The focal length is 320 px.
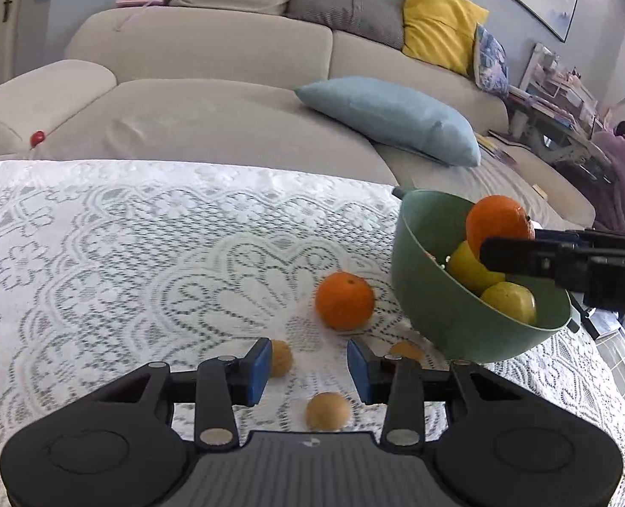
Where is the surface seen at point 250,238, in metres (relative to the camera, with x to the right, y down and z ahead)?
(-0.062, -0.016, 0.315)

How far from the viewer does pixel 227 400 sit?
2.98 inches

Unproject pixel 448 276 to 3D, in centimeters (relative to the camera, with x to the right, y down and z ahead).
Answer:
(9.1, 1.5, 20.1)

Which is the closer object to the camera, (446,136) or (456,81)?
(446,136)

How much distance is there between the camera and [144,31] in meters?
0.781

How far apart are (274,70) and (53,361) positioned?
42.84 inches

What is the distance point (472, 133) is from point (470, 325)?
668 mm

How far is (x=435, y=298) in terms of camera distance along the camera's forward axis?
0.714 feet

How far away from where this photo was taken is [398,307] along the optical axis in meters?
0.288

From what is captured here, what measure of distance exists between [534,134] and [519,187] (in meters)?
0.917

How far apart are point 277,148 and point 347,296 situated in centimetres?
36.3

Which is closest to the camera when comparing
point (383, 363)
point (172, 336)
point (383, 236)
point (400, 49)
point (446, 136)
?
point (383, 363)

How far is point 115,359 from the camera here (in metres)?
0.178

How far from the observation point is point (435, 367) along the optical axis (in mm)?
241

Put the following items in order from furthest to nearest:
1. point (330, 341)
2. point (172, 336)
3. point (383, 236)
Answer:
point (383, 236)
point (330, 341)
point (172, 336)

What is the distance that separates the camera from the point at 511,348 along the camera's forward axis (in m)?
0.205

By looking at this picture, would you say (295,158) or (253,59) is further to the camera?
(253,59)

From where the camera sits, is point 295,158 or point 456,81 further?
point 456,81

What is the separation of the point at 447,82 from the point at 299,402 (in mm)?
1414

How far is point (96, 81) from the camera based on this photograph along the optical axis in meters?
0.684

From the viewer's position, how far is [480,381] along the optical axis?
0.081 meters

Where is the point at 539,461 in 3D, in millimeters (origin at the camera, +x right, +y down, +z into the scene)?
(45, 40, 40)
